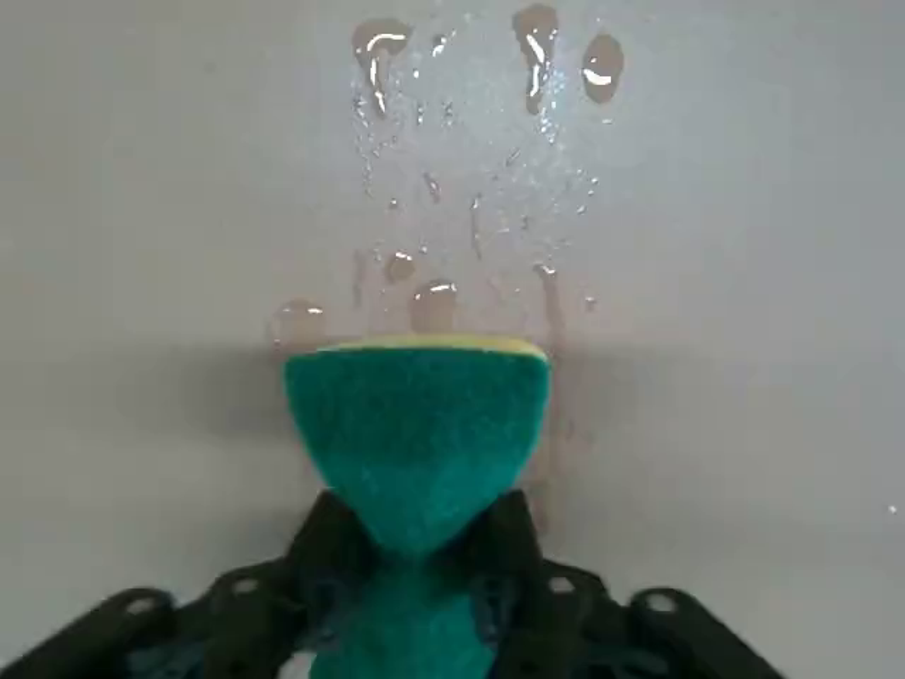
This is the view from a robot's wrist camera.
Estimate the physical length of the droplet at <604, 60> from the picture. 2 cm
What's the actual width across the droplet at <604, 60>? 1 cm
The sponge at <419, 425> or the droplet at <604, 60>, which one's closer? the sponge
